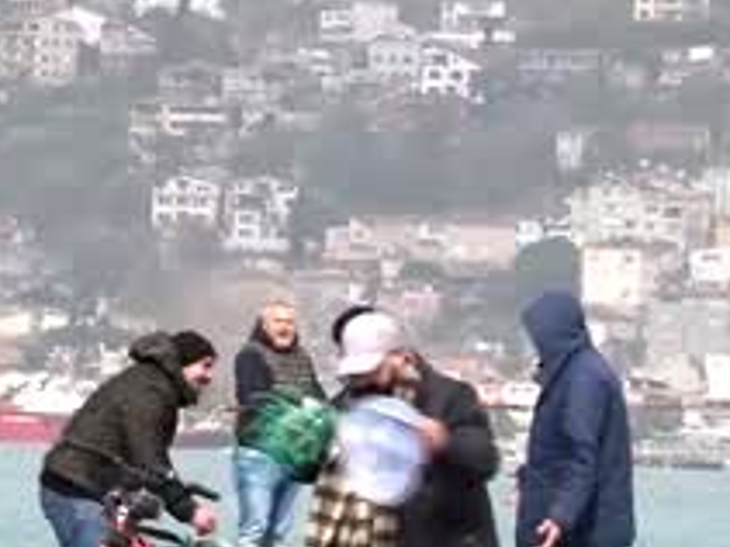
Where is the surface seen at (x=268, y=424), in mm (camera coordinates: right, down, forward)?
(-325, 505, 16975)

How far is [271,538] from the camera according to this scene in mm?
22635

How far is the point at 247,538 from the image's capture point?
2251 cm

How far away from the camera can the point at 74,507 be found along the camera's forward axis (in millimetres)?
18747

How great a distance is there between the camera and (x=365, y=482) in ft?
52.5

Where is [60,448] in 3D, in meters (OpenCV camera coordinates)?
(-1.12, 0.64, 18.61)

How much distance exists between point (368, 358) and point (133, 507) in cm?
168

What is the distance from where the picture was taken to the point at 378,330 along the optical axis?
16240 mm

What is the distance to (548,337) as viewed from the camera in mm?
19491

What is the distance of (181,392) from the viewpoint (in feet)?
60.6

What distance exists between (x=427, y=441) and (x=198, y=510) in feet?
6.95

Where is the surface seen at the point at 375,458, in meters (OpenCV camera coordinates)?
(0.03, 0.58, 15.97)

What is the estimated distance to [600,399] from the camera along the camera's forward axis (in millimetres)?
19414

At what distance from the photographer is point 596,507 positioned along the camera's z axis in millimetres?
19484

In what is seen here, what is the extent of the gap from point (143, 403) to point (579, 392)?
6.18 ft
